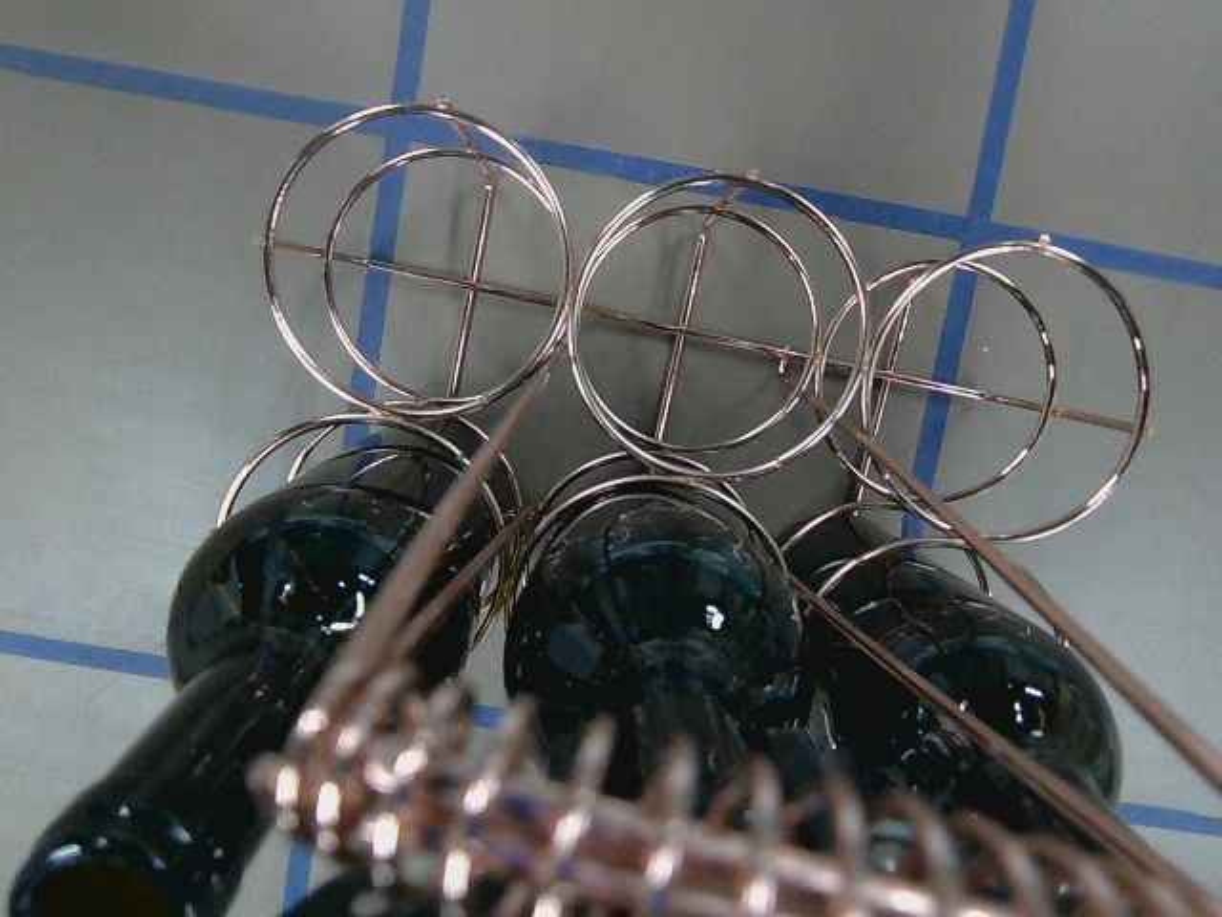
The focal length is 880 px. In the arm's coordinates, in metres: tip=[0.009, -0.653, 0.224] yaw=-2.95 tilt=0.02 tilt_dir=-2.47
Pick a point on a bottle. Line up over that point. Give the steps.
Bottle: at (1003, 667)
Where the gripper would land: (682, 785)
Offset right in the picture ≈ 0.080 m
Offset up in the picture ≈ 0.005 m
Picture right, in the arm's axes = (cos(yaw), sin(yaw)) = (cos(-2.95), sin(-2.95)) = (-0.982, -0.190)
Picture up, in the arm's axes = (-sin(yaw), cos(yaw)) = (0.190, -0.982)
Move = offset right · picture right + offset up · picture up = 0.080 · (-0.982, -0.190) + 0.005 · (0.190, -0.982) = (-0.078, -0.020) m
Goal = tip + move = (0.009, -0.653) + (-0.078, -0.020) = (-0.069, -0.673) m
Length of the move = √((-0.078)² + (-0.020)²) = 0.081 m
Lined up before the move (within 0.02 m)? 0.081 ≥ 0.02, so no
